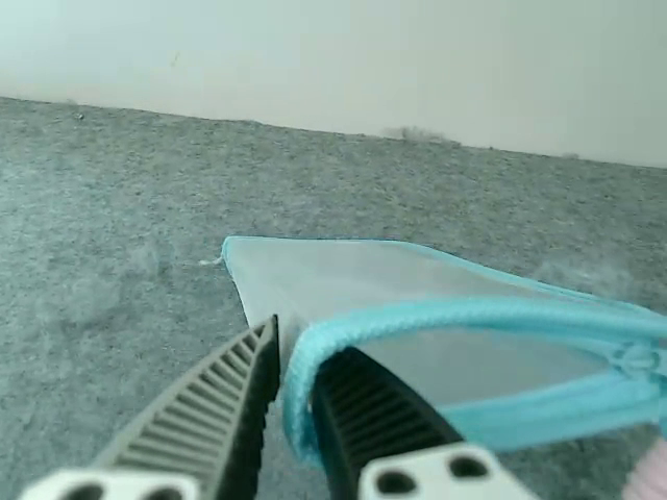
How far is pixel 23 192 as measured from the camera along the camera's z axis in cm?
35.1

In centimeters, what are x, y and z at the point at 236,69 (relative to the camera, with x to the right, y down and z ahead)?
(-8.8, -16.8, 43.3)

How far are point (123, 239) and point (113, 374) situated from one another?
0.360 ft

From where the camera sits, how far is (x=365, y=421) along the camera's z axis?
0.09 metres

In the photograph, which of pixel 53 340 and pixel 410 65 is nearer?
pixel 53 340

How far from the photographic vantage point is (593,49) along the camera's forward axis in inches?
15.72

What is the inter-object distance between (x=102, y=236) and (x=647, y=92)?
18.41 inches

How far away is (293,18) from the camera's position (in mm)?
401

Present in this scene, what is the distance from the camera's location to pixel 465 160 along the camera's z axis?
44.0 cm

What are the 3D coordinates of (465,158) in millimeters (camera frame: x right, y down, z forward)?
(126, -88, 443)

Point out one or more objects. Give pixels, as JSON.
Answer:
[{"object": "translucent turquoise-zipped pouch", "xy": [418, 298]}]

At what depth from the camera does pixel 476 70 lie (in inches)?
16.49

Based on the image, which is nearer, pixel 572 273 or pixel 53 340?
pixel 53 340

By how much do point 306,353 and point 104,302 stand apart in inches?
8.66

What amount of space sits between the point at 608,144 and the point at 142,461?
499 millimetres

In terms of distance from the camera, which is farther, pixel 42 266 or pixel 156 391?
pixel 42 266

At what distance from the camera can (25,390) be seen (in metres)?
0.23

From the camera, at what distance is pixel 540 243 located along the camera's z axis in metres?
0.35
